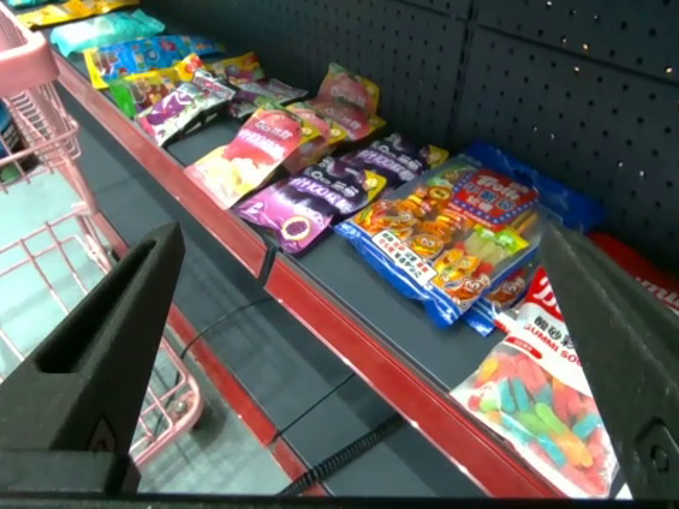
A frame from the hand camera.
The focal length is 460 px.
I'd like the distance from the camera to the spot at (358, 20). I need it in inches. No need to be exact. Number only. 25
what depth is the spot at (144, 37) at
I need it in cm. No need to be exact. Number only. 95
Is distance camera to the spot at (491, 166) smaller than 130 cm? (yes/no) Yes.
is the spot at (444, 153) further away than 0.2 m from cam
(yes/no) Yes.
